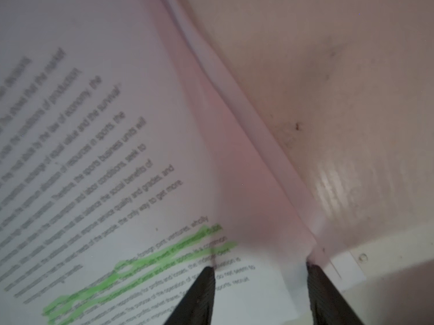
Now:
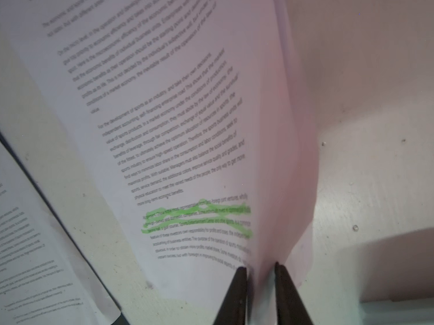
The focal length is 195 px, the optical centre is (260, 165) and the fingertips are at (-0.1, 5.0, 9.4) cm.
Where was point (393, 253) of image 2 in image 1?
[422, 284]
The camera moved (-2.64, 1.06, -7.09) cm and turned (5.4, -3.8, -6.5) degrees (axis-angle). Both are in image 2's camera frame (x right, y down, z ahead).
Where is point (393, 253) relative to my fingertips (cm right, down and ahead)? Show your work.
Match in image 1: (422, 284)
Lens distortion: small
Corrected for the turn = (422, 284) rotated by (-5.4, 3.8, 6.5) degrees = (440, 341)
Parallax in y = 341 - 253 = 88 px
Pixels from centre = 341 - 165 = 176 px
Depth = (focal length · move down - pixels from centre · move ahead) / parallax = (195 · 1.06 - 176 · (-7.09)) / 88 = (206.7 - (-1247.84)) / 88 = 1454.54 / 88 = 16.5 cm
Right of the camera ≈ 11.4 cm
Down from the camera ≈ 7.0 cm
Offset = (right, down, depth) - fingertips = (11.4, 7.0, 16.5) - (-0.1, 5.0, 9.4) = (11.5, 2.0, 7.1) cm
Would closing now pinch that exact spot? no
